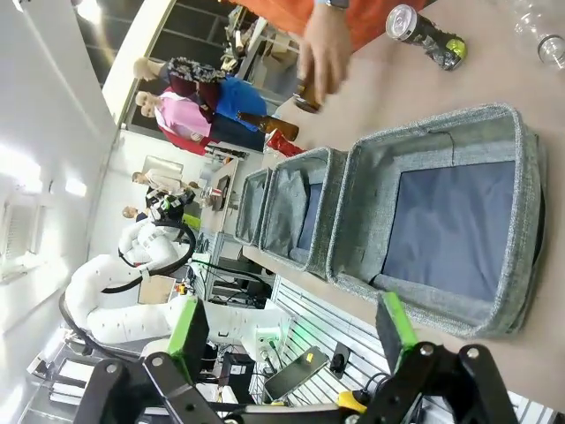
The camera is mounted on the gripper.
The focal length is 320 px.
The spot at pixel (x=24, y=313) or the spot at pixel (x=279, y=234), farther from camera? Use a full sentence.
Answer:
Seen from the camera, of the spot at pixel (x=24, y=313) and the spot at pixel (x=279, y=234) the further one is the spot at pixel (x=24, y=313).
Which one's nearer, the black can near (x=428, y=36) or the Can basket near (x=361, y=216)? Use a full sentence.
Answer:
Of the black can near (x=428, y=36) and the Can basket near (x=361, y=216), the camera is closer to the black can.
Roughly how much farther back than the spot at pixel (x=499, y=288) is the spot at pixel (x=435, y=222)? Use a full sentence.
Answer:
The difference in camera distance, the spot at pixel (x=435, y=222) minus the spot at pixel (x=499, y=288), is 17.8 cm.
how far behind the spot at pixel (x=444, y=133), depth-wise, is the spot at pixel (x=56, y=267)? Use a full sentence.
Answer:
The depth of the spot at pixel (x=56, y=267) minus the depth of the spot at pixel (x=444, y=133) comes out to 318.1 cm.
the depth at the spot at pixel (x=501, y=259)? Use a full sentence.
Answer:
The camera's distance to the spot at pixel (x=501, y=259) comes out to 28.7 cm.
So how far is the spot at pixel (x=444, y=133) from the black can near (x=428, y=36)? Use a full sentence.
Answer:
Measured in 3D, the distance from the spot at pixel (x=444, y=133) to the black can near (x=428, y=36) is 14.1 cm.
